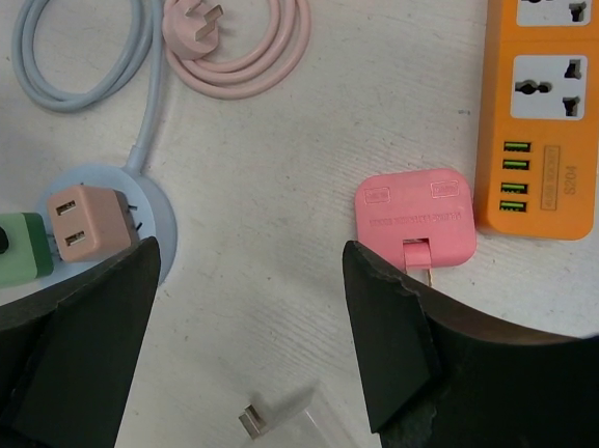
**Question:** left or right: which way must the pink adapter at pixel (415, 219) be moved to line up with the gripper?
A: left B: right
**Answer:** A

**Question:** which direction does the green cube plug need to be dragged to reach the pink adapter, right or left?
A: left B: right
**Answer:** B

